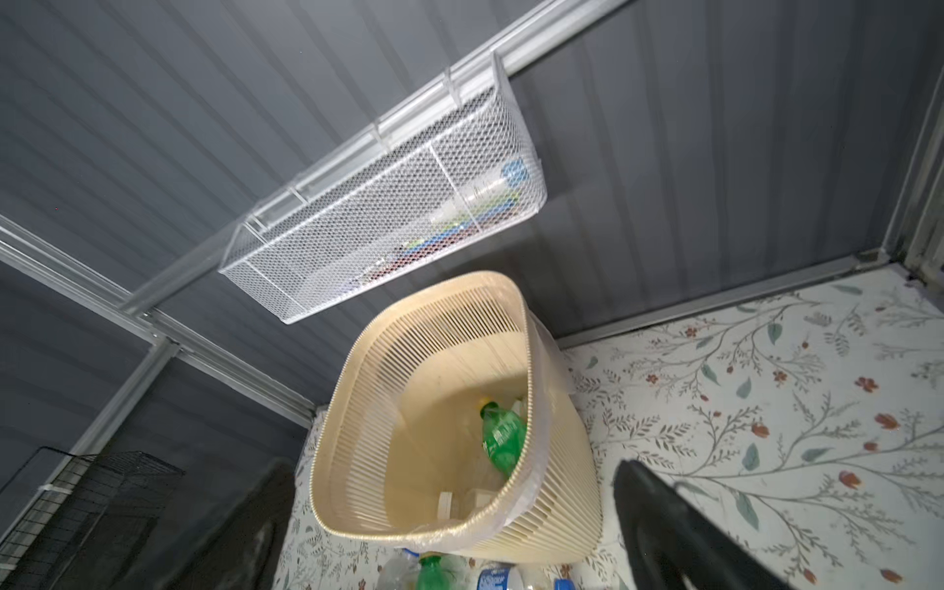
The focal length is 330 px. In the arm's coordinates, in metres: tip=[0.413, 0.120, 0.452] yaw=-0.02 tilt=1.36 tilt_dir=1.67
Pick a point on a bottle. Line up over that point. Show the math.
Bottle: pixel (503, 427)
Going straight down, the gripper lands: below the picture
Gap right in the picture ≈ -0.110 m
Gap up in the picture ≈ 0.189 m
Picture right, in the arm's axes = (cos(yaw), sin(yaw)) = (cos(-0.02), sin(-0.02)) = (1.000, -0.020)
Picture up, in the arm's axes = (-sin(yaw), cos(yaw)) = (0.020, 1.000)
Move = gap right × picture right + gap up × picture up = -0.110 × (1.000, -0.020) + 0.189 × (0.020, 1.000) = (-0.106, 0.191) m
New position = tip + move = (0.413, 0.120) + (-0.106, 0.191) = (0.307, 0.311) m
Distance to move = √((-0.106)² + 0.191²) = 0.218 m
Lined up before the move (within 0.02 m)? 0.218 ≥ 0.02, so no
